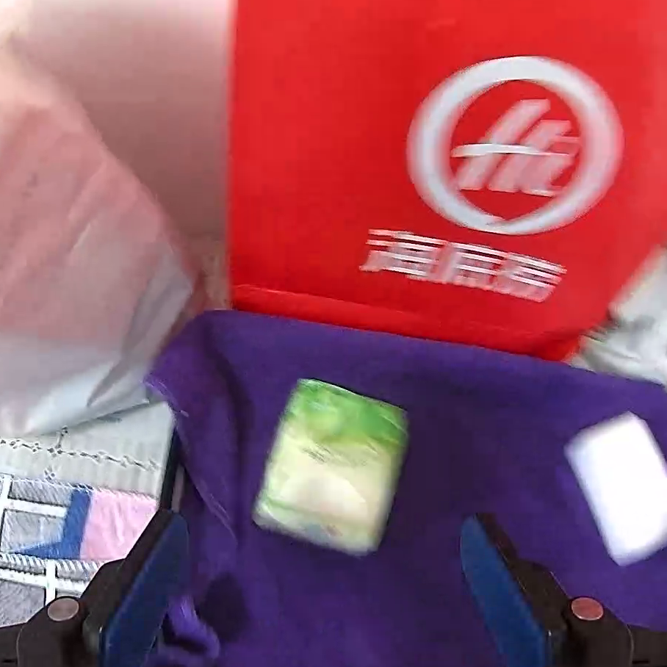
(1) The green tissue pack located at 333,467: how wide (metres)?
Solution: 0.062
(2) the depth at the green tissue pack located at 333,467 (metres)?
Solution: 0.206
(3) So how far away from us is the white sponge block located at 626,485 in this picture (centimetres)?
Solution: 22.2
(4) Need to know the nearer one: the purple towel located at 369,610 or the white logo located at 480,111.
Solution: white logo
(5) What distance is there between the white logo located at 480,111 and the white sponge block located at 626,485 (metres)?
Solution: 0.217
